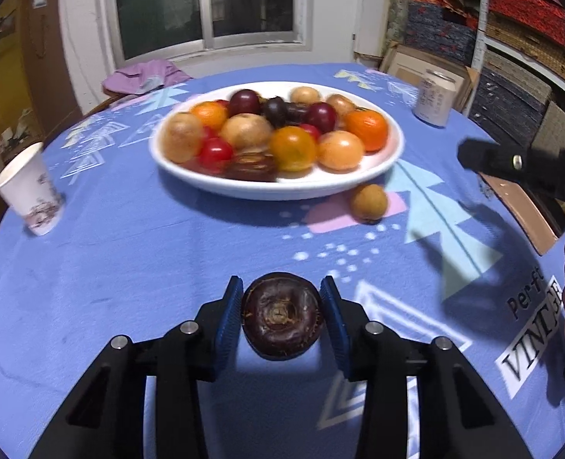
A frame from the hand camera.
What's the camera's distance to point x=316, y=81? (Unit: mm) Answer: 412 mm
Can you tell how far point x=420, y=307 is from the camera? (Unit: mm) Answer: 127 mm
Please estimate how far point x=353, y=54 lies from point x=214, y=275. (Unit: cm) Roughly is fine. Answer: 161 cm
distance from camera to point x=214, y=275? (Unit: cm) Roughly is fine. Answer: 14 cm
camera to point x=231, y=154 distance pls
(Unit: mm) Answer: 182 mm
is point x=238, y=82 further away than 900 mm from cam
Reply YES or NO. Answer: NO
